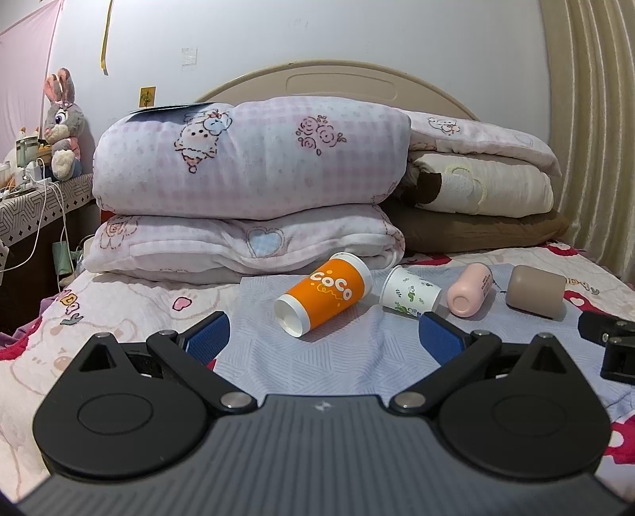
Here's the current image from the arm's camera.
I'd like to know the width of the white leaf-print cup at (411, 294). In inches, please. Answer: 2.3 inches
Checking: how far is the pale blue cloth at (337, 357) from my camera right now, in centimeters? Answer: 35.1 centimeters
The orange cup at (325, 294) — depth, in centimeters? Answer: 39.1 centimeters
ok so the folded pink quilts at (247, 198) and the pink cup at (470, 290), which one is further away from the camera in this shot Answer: the folded pink quilts
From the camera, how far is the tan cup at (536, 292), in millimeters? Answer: 391 millimeters
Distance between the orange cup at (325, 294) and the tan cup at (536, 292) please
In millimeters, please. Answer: 350 millimeters
